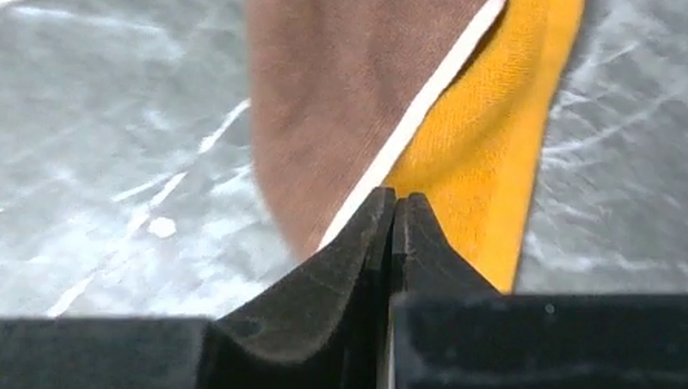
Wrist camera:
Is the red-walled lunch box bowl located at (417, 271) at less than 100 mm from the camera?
I don't see any red-walled lunch box bowl in this image.
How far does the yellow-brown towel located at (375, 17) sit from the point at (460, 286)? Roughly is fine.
Best guess: 167 mm.
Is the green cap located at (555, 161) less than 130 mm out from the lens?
I can't see the green cap here.
